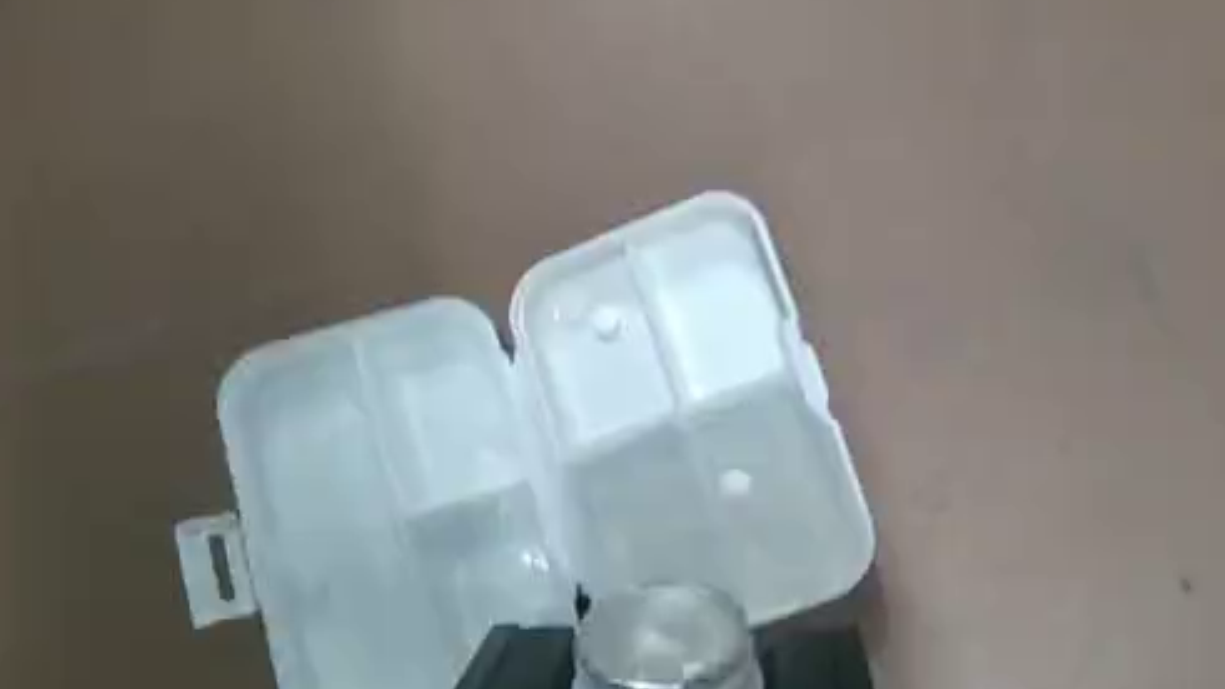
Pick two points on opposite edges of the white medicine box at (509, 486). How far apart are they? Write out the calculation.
True span ≈ 16.3 cm
Edge pixels: (188, 597), (822, 379)
Span in the image = √((822 - 188)² + (597 - 379)²) = 670 px
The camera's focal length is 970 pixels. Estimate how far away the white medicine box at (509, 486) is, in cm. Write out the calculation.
Depth = focal length · true span / span in the image = 970 · 16.3 / 670 = 23.6 cm
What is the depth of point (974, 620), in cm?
25.5
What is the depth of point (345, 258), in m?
0.286
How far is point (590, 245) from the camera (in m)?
0.261
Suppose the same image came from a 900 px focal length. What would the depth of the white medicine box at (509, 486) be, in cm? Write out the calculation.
Depth = focal length · true span / span in the image = 900 · 16.3 / 670 = 21.9 cm
